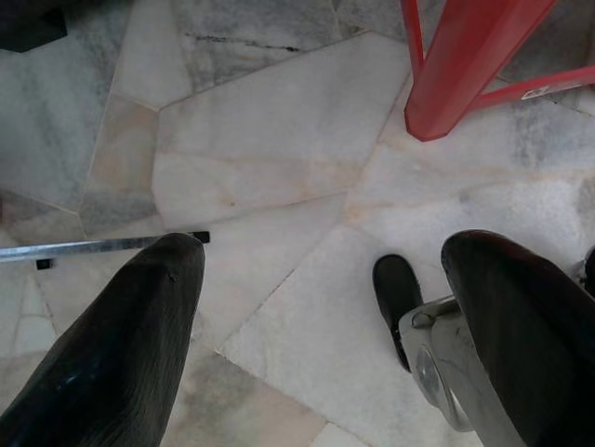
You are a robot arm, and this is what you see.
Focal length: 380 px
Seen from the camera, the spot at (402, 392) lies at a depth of 615 mm.
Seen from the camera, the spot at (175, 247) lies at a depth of 86 mm.
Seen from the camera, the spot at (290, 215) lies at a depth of 653 mm.
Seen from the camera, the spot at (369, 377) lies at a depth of 625 mm.
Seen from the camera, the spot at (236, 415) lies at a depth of 664 mm.
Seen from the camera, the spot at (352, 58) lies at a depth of 636 mm.
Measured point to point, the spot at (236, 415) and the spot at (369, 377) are 245 mm apart.
